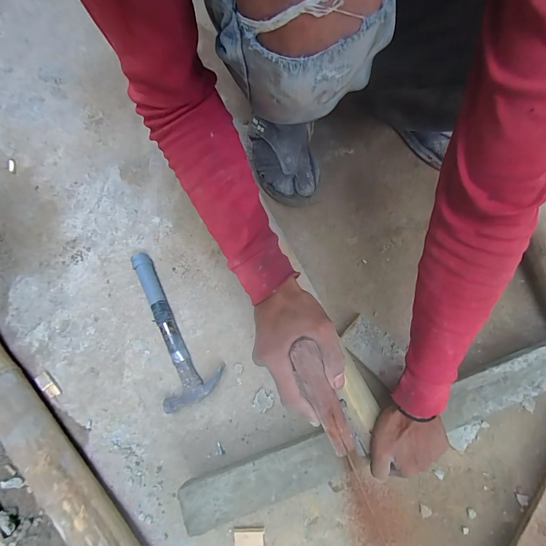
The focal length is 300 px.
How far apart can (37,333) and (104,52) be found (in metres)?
0.58

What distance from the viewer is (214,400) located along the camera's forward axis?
50.4cm

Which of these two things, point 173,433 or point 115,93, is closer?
point 173,433

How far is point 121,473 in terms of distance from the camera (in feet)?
1.66

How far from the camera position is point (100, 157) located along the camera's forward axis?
2.151 feet

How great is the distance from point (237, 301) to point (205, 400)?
17.0 centimetres

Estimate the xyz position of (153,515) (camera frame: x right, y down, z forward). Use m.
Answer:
(-0.185, 0.384, 0.488)

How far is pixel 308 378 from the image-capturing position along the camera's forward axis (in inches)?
11.48

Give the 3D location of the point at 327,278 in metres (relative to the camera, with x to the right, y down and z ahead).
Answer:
(0.102, 0.011, 0.542)

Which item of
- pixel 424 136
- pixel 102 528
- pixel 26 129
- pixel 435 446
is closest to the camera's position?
pixel 435 446

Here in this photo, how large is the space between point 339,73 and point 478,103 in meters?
0.11

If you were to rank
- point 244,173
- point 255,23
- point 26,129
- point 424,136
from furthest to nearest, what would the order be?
point 26,129 → point 424,136 → point 244,173 → point 255,23

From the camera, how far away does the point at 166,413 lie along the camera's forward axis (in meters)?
0.51

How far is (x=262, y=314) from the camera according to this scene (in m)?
0.32

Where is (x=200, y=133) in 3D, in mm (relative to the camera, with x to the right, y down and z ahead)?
(-71, -140, 318)

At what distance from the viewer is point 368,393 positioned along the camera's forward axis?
41.0cm

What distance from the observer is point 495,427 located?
465 millimetres

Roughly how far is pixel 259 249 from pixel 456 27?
0.31 metres

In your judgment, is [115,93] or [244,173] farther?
[115,93]

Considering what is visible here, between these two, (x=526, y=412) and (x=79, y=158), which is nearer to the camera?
(x=526, y=412)

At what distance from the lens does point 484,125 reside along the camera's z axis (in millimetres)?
216

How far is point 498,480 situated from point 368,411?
27.3cm

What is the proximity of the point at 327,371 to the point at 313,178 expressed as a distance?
0.38 meters
